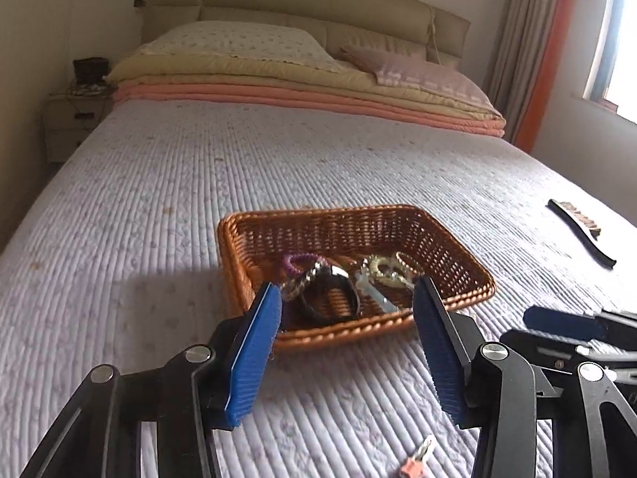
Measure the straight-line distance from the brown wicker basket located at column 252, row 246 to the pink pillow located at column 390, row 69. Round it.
Around 1.13 m, point to point.
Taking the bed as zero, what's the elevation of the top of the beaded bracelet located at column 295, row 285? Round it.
It reaches 0.07 m.
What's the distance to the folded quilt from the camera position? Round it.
1.09 m or so.
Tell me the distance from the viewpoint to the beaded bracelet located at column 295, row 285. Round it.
0.32 m, roughly.
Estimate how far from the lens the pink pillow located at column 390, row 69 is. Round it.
I'd estimate 1.30 m.
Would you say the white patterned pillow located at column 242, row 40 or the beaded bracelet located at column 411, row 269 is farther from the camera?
That would be the white patterned pillow.
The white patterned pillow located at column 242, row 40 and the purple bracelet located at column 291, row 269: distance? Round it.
Straight line: 1.02 m.
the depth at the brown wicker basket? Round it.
Roughly 0.39 m.
